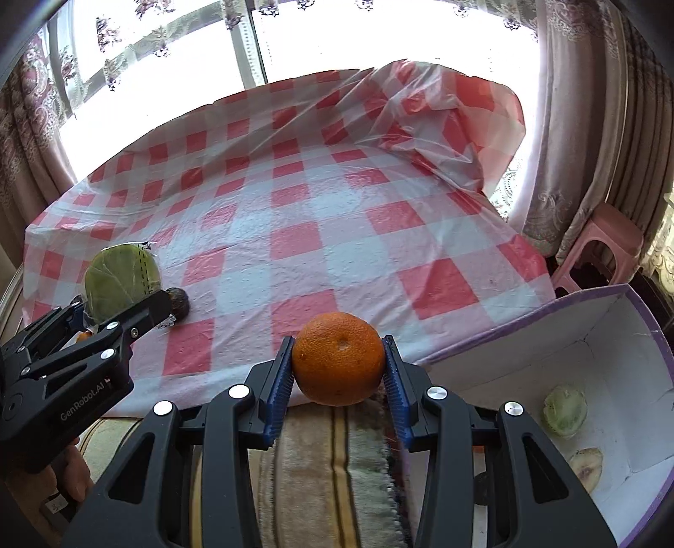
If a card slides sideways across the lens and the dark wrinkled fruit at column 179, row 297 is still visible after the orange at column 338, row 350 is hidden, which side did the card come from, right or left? right
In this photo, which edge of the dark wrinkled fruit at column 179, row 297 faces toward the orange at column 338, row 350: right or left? right
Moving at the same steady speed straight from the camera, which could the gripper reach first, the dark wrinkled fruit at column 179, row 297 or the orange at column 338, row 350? the orange
